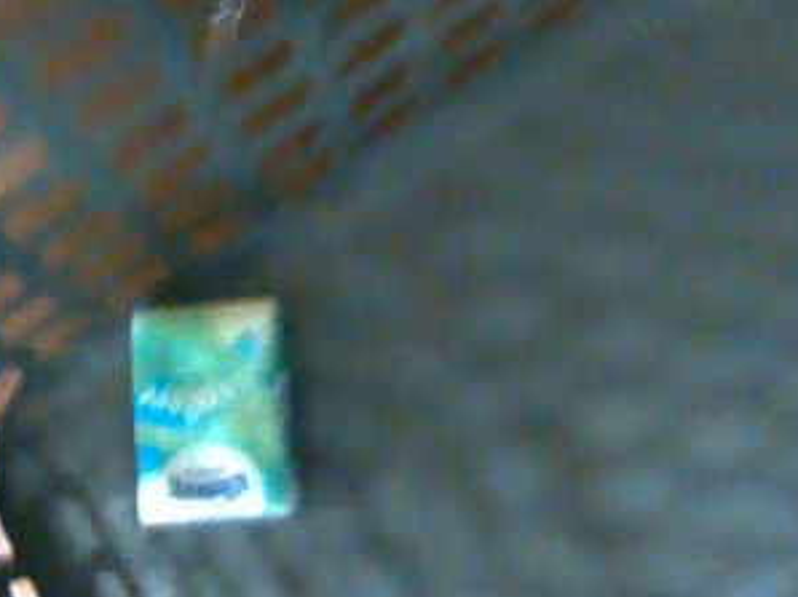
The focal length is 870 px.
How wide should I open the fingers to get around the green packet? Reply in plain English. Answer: About 5.3 cm across.
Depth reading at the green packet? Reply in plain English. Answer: Estimated at 29.8 cm.
